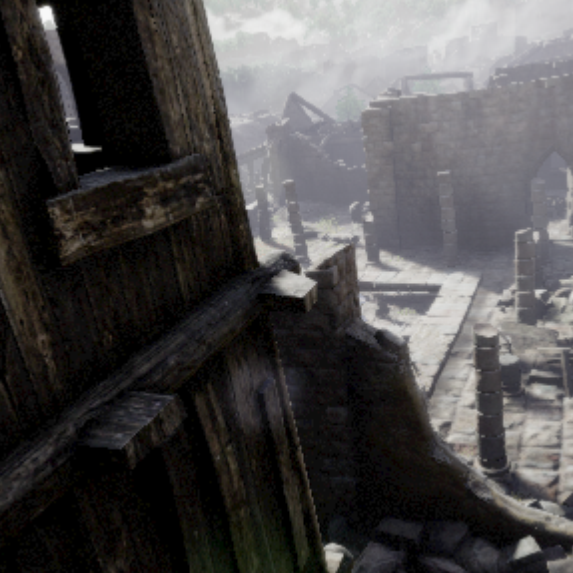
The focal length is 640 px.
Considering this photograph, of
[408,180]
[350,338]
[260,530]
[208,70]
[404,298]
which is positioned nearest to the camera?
[208,70]

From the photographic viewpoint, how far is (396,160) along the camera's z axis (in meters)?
29.5

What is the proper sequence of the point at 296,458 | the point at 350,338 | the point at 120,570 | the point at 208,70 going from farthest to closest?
1. the point at 350,338
2. the point at 296,458
3. the point at 208,70
4. the point at 120,570

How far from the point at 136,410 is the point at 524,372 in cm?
1677

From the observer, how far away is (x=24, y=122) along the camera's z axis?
2.61 metres

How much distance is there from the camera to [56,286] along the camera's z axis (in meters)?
2.76

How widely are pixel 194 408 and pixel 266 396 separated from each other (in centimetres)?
90

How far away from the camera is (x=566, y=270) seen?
2471 centimetres

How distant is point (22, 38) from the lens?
2555 millimetres

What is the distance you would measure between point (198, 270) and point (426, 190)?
26884 millimetres

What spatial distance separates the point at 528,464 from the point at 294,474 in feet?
35.7

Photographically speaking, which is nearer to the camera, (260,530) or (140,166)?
(140,166)

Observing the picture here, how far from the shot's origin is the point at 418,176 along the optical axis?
2939cm

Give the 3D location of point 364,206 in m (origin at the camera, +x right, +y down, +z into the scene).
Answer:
(4.61, -4.86, 38.63)

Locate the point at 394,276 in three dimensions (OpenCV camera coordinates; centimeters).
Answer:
(429, -43, 2593)

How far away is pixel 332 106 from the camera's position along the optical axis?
79.6 metres

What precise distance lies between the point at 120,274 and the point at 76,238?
444 millimetres

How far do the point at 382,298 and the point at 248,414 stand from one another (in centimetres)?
2153

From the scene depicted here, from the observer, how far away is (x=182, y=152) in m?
3.60

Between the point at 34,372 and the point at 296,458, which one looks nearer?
the point at 34,372

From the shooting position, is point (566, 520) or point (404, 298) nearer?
point (566, 520)

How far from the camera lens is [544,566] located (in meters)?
10.3

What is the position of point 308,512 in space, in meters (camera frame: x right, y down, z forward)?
(0.16, 1.79, 5.16)
